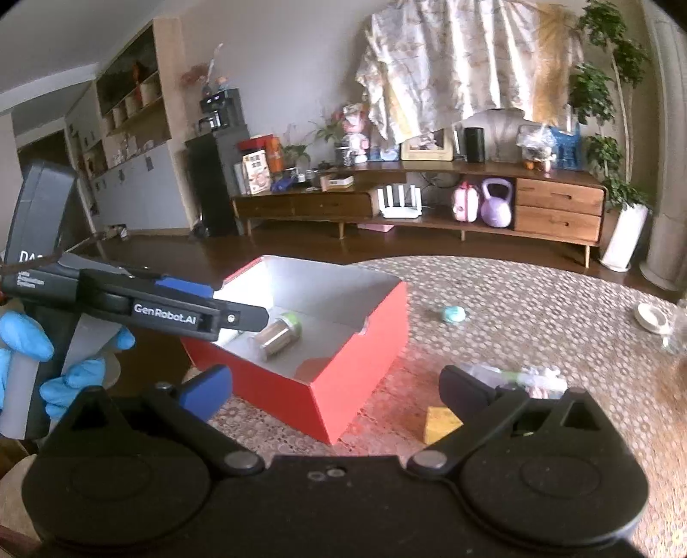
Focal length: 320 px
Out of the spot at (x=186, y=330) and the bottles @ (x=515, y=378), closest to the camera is the spot at (x=186, y=330).
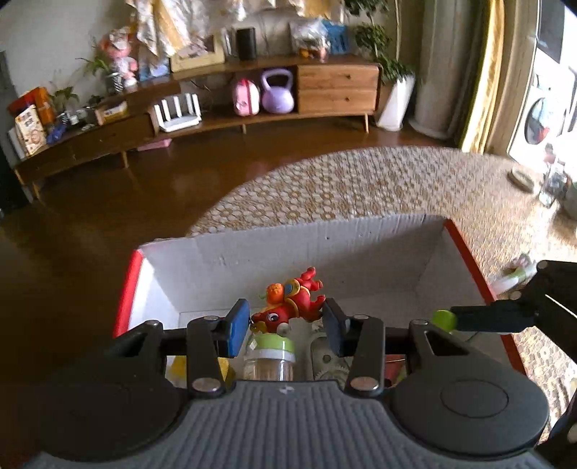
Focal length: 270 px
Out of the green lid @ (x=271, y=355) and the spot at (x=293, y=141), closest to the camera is the green lid @ (x=271, y=355).
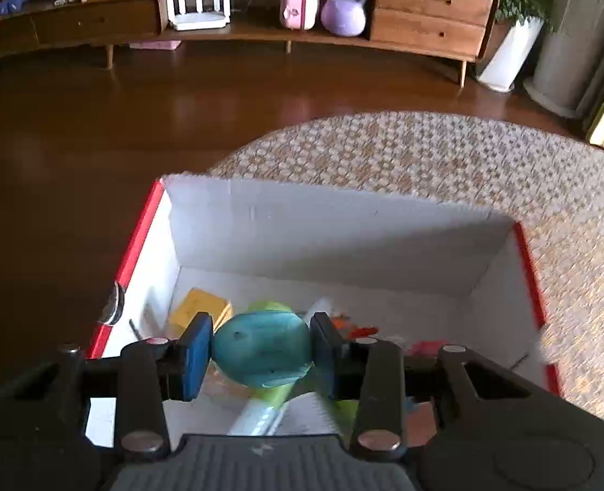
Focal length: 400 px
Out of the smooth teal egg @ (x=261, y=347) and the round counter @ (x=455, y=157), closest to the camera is the smooth teal egg.
